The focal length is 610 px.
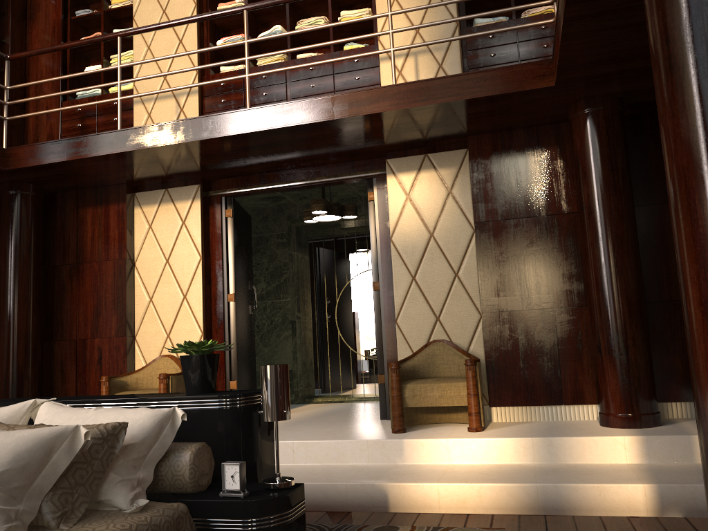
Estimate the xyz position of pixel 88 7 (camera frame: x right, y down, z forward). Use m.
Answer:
(-2.50, -2.43, 5.79)

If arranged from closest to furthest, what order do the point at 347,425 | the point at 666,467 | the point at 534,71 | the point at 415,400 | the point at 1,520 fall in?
the point at 1,520 → the point at 666,467 → the point at 534,71 → the point at 415,400 → the point at 347,425

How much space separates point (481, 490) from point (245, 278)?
300cm

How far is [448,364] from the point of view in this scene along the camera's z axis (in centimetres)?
401

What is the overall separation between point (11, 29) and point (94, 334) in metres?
2.83

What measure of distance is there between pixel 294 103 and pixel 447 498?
97.5 inches

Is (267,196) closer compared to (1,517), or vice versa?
(1,517)

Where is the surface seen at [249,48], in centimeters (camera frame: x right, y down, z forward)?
(-85, -177, 501)

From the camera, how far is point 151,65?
5081 millimetres

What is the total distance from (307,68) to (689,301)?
3.83 metres

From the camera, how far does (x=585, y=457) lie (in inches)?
126

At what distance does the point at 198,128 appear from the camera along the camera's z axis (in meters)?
4.03

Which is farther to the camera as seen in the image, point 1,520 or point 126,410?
point 126,410

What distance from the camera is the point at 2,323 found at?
15.1 ft

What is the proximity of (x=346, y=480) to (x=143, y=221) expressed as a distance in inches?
112

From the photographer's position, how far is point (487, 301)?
4.05 meters

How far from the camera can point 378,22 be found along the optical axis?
4590 millimetres

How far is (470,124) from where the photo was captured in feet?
13.1

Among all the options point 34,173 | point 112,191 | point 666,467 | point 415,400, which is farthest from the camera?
point 112,191

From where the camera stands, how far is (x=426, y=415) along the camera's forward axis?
4.04 metres

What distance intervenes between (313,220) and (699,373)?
14.2 feet

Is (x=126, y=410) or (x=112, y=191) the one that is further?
(x=112, y=191)

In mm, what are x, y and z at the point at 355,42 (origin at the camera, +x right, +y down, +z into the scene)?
(9, -1828, 5026)
